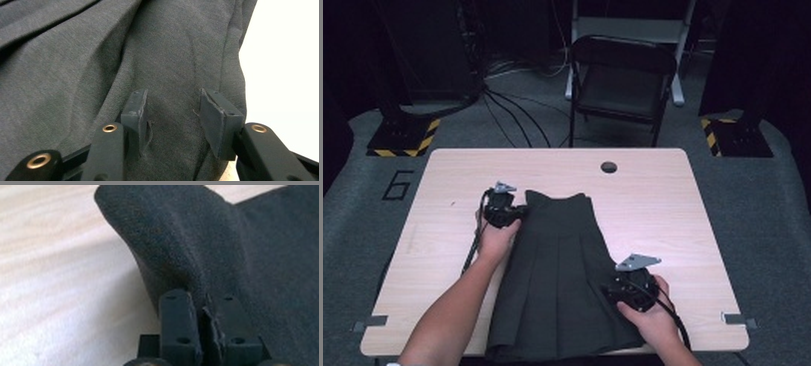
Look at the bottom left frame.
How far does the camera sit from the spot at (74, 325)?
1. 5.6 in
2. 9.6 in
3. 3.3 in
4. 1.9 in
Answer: 1. 5.6 in
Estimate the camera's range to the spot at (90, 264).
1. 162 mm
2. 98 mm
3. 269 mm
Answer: 1. 162 mm
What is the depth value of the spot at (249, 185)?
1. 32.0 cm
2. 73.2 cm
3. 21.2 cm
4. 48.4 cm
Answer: 3. 21.2 cm
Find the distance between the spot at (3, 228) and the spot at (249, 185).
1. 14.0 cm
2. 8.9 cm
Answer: 1. 14.0 cm
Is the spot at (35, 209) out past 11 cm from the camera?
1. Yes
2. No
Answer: 1. Yes
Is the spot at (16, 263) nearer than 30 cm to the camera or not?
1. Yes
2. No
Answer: 1. Yes
